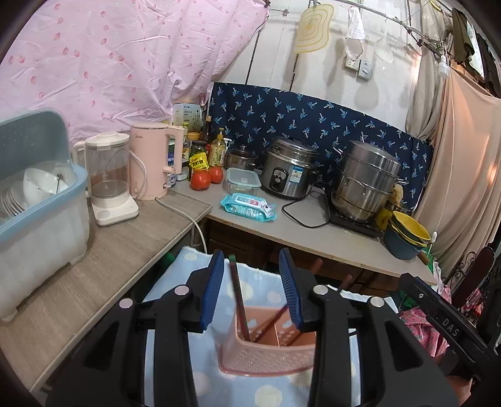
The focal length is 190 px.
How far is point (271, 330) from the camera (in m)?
0.23
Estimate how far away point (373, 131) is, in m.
0.88
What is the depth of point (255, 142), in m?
1.14
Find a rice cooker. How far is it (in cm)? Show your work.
Position in the image: (289, 170)
Edge pixels: (264, 164), (317, 173)
Apparent span = √((317 − 264)² + (173 − 164)²) = 54 px
Real span ≈ 25.8 cm
Distance from the camera = focal length × real span / apparent span = 190 × 25.8 / 54 = 90.8 cm
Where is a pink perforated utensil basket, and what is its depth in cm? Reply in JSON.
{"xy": [266, 358], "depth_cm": 19.6}
